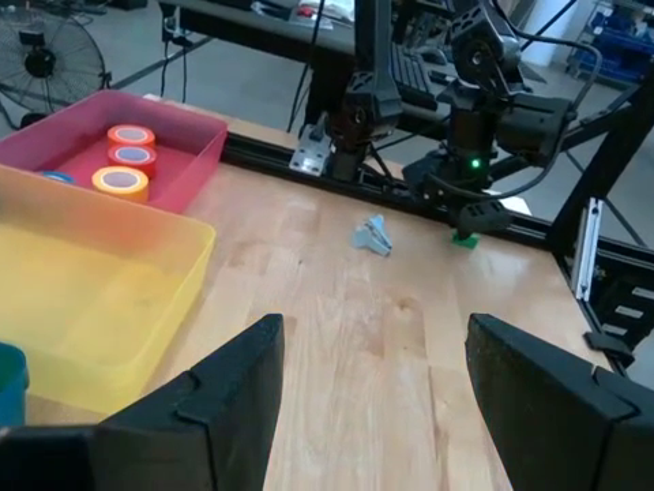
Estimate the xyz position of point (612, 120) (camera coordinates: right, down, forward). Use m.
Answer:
(0.380, -0.166, 0.581)

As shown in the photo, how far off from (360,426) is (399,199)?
393mm

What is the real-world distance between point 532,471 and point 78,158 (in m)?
0.646

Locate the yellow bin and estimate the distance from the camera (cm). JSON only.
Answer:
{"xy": [97, 292], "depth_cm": 41.9}

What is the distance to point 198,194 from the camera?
0.594 m

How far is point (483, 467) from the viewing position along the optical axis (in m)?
0.366

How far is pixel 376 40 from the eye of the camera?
59.9 centimetres

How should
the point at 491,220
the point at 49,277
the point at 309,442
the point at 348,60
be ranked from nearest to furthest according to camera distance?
the point at 309,442
the point at 49,277
the point at 491,220
the point at 348,60

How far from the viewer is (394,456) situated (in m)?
0.356

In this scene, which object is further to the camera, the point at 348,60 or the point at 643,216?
the point at 643,216

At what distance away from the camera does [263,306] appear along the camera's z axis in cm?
45.7

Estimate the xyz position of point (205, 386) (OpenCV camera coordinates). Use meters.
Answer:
(-0.019, 0.022, 0.068)

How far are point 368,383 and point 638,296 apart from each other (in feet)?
1.852

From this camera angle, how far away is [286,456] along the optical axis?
1.100 ft

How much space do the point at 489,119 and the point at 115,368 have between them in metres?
0.472

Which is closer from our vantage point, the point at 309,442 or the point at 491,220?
the point at 309,442

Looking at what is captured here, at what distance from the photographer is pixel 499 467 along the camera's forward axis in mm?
370

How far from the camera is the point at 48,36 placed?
215.4 cm

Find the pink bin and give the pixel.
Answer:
(184, 162)
